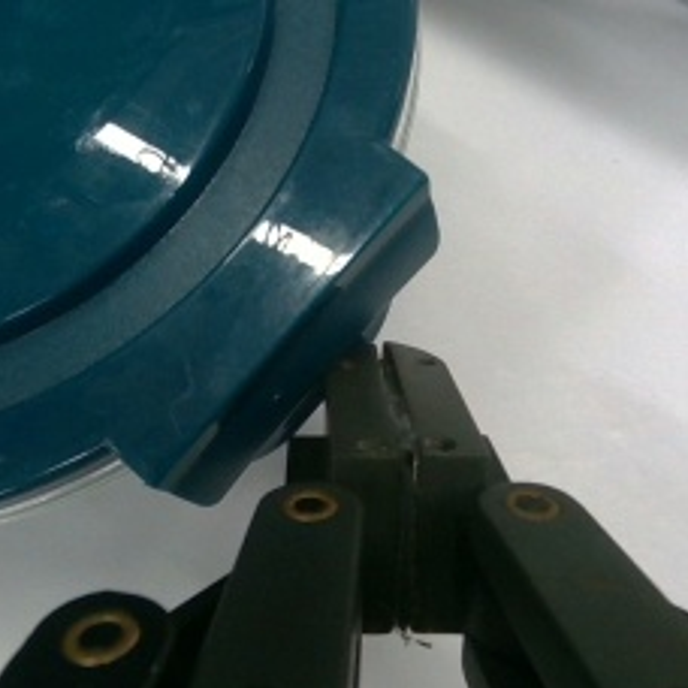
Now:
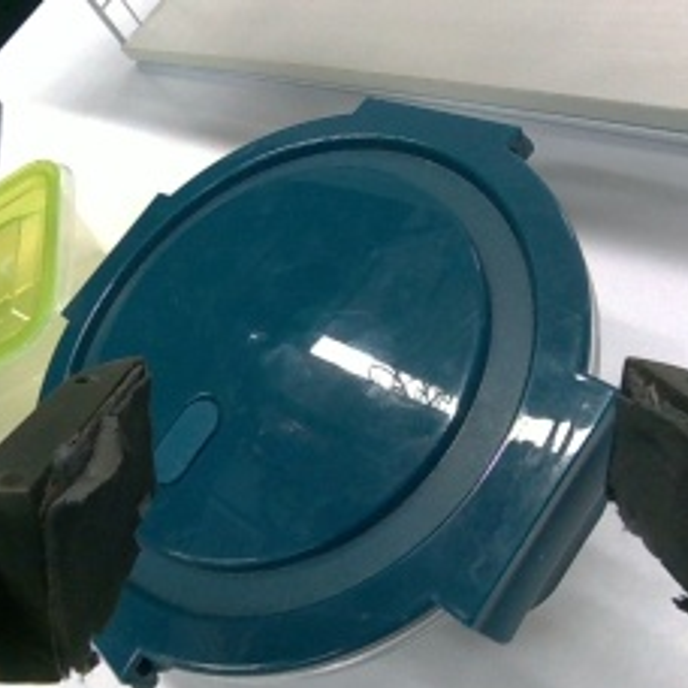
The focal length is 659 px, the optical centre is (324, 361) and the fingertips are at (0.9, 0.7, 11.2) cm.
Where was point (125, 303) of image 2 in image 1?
out of view
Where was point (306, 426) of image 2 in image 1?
out of view
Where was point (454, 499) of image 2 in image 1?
[166, 300]
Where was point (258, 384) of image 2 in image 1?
out of view
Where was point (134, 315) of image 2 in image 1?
out of view
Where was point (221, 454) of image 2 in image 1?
out of view
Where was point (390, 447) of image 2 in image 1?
[83, 210]
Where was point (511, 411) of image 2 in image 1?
[272, 186]
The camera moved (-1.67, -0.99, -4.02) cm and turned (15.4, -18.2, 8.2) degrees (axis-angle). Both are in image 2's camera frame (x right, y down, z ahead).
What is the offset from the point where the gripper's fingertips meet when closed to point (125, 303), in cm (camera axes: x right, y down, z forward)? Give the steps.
Same point in image 1: out of view, so can't triangulate
Estimated depth ≈ 18.7 cm
Right of the camera = (x - centre x) * depth / focal length = (125 - 324) * 18.7 / 659 = -5.6 cm
Down from the camera = (y - centre y) * depth / focal length = (303 - 361) * 18.7 / 659 = -1.6 cm
From the fingertips = (right, down, depth) - fingertips = (-5.6, -1.6, 18.7) - (0.9, 0.7, 11.2) = (-6.5, -2.3, 7.5) cm
Between the fingers? no
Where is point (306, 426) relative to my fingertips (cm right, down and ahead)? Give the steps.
Same point in image 1: out of view, so can't triangulate
Estimated depth ≈ 14.2 cm
Right of the camera = (x - centre x) * depth / focal length = (306 - 324) * 14.2 / 659 = -0.4 cm
Down from the camera = (y - centre y) * depth / focal length = (426 - 361) * 14.2 / 659 = 1.4 cm
From the fingertips = (right, down, depth) - fingertips = (-0.4, 1.4, 14.2) - (0.9, 0.7, 11.2) = (-1.3, 0.7, 3.0) cm
Between the fingers? no
